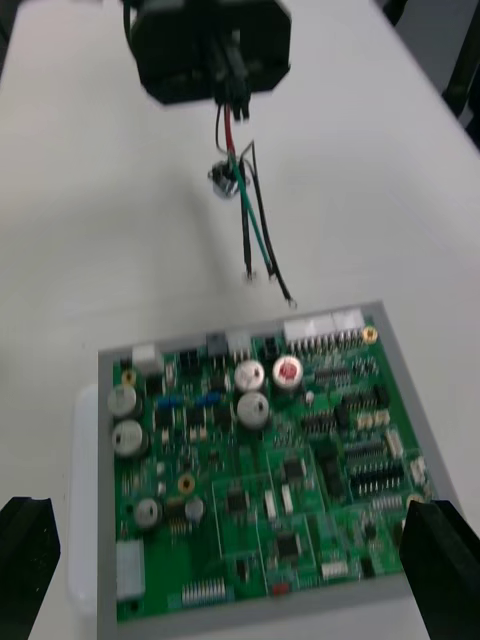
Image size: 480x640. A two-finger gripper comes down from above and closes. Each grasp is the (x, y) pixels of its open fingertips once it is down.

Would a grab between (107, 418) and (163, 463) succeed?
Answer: No

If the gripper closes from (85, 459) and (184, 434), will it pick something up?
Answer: Yes

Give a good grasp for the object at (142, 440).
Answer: [[86, 457], [183, 429]]

